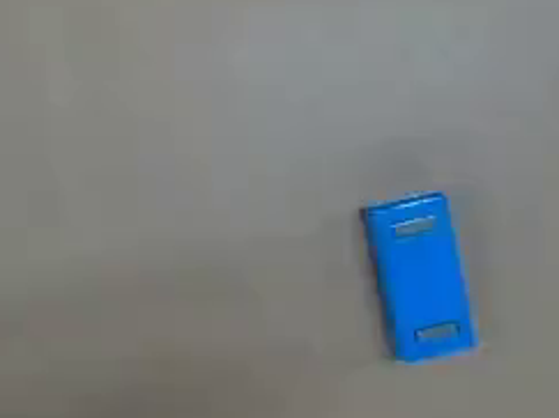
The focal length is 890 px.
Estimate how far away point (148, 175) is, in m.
0.623
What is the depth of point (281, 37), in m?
0.619
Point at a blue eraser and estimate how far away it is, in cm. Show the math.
Location: (419, 276)
Edges: (404, 196), (435, 356)
Span in the image = √((435 − 404)² + (356 − 196)²) = 163 px
Real span ≈ 11.1 cm
Depth = focal length × real span / span in the image = 890 × 11.1 / 163 = 60.6 cm
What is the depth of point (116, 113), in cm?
62.1
